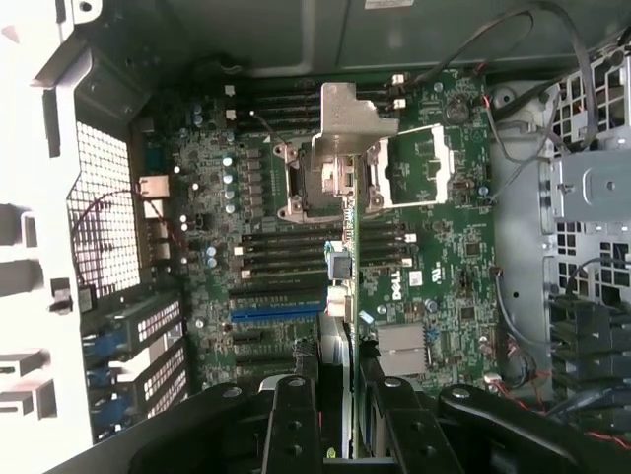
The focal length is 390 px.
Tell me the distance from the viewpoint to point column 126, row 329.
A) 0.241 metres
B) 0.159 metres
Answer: A
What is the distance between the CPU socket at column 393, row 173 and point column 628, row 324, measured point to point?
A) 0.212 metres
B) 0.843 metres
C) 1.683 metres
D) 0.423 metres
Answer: A
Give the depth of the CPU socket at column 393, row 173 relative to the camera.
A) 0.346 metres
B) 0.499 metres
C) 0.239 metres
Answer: A
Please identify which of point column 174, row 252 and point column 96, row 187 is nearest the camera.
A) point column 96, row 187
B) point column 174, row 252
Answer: A
